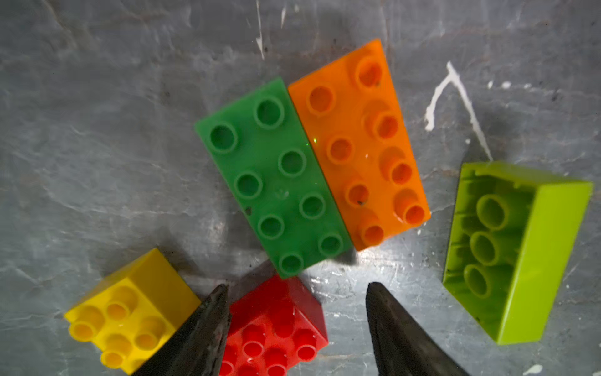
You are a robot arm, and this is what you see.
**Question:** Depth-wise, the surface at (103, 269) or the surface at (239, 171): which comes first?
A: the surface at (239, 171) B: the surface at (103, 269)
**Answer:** A

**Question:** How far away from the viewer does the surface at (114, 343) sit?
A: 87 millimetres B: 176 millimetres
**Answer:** A

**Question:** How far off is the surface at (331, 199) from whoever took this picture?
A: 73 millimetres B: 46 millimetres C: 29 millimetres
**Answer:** A

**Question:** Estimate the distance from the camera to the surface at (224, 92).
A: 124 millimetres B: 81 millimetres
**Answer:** B

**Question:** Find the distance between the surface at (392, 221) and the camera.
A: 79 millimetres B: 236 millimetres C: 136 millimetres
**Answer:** A

